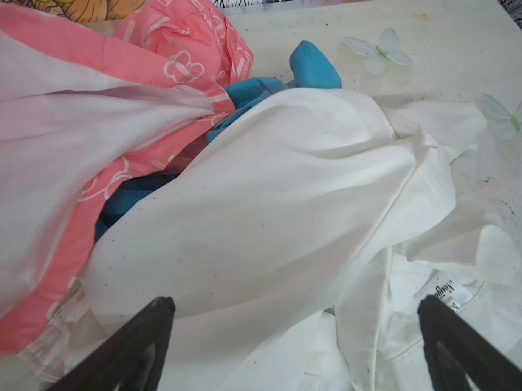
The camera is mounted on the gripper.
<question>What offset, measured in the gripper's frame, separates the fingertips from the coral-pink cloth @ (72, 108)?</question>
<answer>left by 14.8cm, then up by 4.4cm, then forward by 10.9cm</answer>
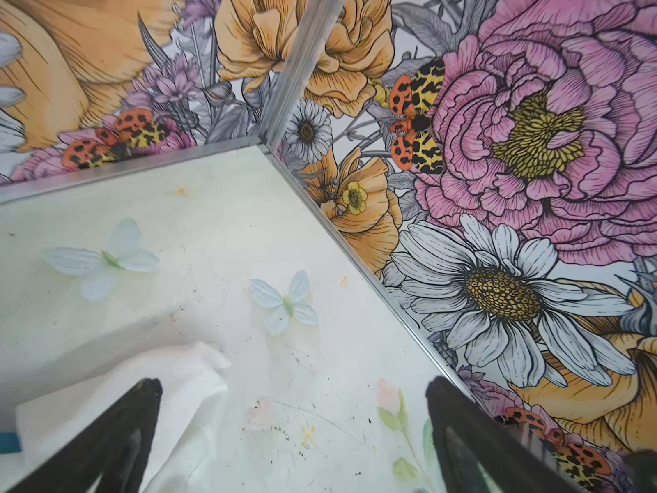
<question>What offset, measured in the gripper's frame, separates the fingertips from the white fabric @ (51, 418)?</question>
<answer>left by 17.7cm, then down by 11.5cm, then forward by 6.6cm</answer>
